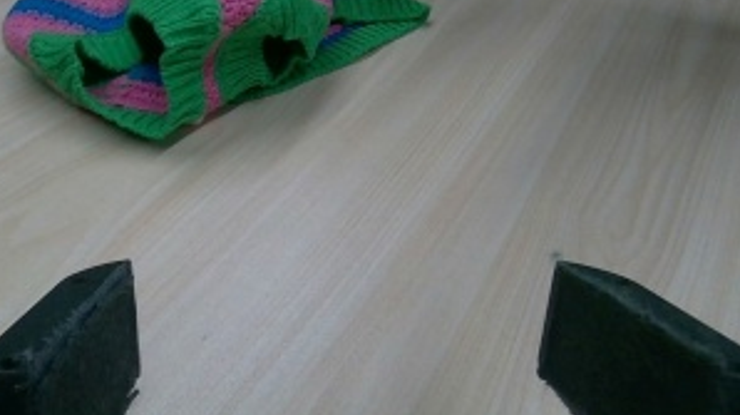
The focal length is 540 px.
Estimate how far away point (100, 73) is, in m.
0.244
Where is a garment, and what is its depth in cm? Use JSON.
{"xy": [254, 28], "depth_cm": 21.6}
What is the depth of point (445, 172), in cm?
22.2
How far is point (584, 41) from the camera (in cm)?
29.7
